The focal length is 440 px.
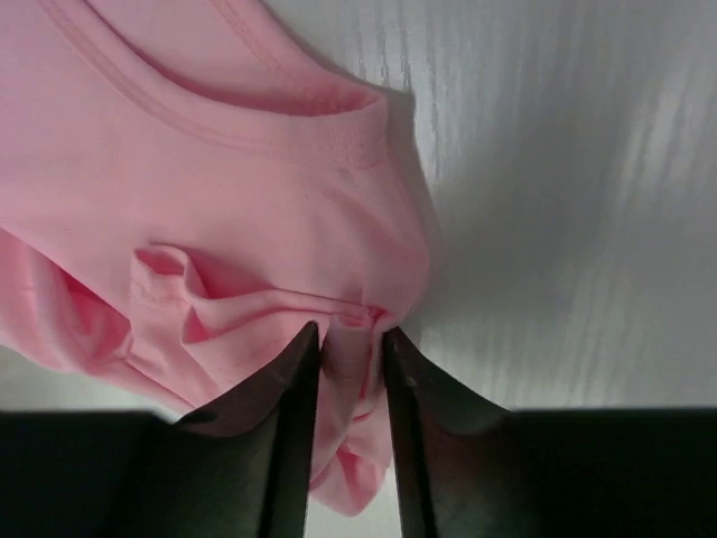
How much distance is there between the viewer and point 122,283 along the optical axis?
188mm

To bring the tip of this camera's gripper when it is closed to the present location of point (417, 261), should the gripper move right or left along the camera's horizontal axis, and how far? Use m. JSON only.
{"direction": "right", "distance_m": 0.021}

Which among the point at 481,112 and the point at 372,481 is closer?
the point at 481,112

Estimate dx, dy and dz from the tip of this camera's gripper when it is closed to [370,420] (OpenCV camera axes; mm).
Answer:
(7, 33, 7)

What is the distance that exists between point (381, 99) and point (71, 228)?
14.7 centimetres

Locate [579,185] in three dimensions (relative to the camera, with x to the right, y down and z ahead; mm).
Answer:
(56, -21, 109)

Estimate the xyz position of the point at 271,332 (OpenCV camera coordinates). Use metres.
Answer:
(-0.032, 0.023, 0.165)

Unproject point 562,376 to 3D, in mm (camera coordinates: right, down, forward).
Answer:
(64, 33, 136)

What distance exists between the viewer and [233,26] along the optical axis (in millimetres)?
126

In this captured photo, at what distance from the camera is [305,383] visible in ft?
0.333

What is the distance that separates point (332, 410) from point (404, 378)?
5.6 centimetres

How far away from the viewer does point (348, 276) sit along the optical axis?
145 millimetres

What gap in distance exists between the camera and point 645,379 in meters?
0.125

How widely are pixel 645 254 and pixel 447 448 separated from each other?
0.297 ft

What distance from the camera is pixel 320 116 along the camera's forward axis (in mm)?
125

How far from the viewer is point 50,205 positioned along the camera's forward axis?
0.181 meters

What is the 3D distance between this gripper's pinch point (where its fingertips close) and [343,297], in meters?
0.012

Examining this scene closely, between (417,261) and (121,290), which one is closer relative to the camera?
(417,261)

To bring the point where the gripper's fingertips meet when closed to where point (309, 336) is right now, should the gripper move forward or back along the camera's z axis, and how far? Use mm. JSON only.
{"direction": "back", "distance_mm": 21}

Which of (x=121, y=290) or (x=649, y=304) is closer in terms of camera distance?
(x=649, y=304)

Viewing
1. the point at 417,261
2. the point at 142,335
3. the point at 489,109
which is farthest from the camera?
the point at 142,335

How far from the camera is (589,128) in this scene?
0.102m

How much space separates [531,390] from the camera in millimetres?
143

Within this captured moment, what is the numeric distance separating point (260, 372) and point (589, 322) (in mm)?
92

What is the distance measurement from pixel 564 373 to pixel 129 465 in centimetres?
13.2

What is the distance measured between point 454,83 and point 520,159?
0.026 m

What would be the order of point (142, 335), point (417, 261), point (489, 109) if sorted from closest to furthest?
1. point (489, 109)
2. point (417, 261)
3. point (142, 335)
